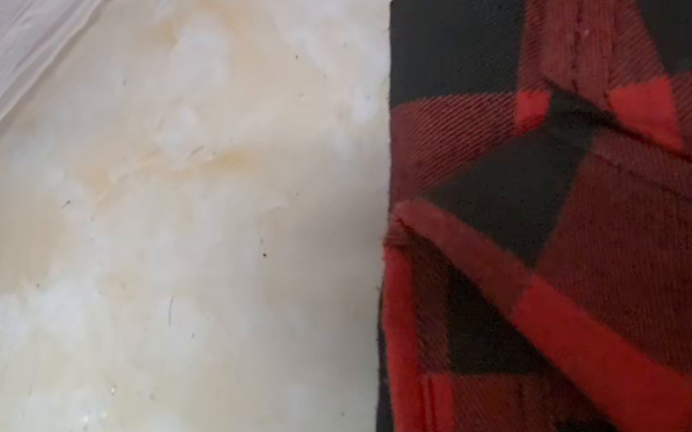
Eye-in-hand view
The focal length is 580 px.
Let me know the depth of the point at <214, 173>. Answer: 19.6 cm
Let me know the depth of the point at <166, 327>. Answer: 18.7 cm
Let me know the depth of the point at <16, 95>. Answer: 23.2 cm
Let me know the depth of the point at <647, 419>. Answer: 12.2 cm
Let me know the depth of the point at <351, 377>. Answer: 16.8 cm
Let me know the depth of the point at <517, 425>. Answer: 13.1 cm
